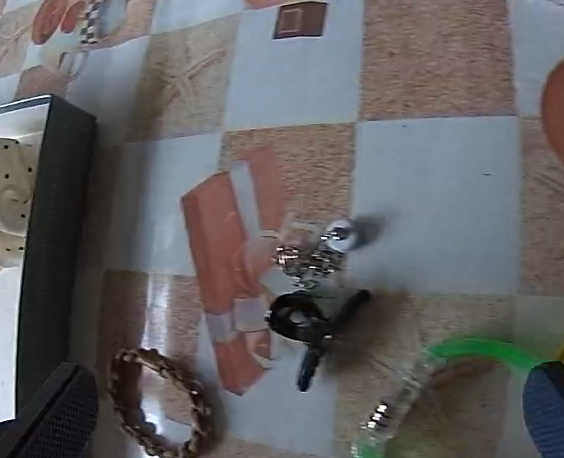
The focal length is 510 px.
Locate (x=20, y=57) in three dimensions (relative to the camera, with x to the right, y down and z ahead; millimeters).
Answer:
(-198, -128, 329)

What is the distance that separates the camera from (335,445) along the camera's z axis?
0.181 m

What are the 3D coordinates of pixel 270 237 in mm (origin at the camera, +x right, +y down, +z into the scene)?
(-5, 3, 210)

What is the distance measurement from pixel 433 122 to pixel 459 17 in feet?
0.162

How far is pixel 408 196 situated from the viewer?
0.611ft

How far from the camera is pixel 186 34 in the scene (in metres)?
0.256

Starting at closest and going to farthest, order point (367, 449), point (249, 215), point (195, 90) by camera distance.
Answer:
point (367, 449) → point (249, 215) → point (195, 90)

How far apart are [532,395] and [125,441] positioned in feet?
0.643

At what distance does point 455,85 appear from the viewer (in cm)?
18.5

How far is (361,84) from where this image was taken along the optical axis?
0.668 ft

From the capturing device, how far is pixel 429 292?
0.176 m

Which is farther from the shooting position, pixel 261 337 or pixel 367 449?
pixel 261 337

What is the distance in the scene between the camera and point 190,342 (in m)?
0.218

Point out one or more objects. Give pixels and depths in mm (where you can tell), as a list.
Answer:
- worktop (439,190): 181 mm
- green bangle (455,453)

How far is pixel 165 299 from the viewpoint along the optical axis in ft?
0.748

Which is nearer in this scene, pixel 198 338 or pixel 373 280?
pixel 373 280

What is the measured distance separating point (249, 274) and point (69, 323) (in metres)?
0.114

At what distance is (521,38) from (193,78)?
0.157m
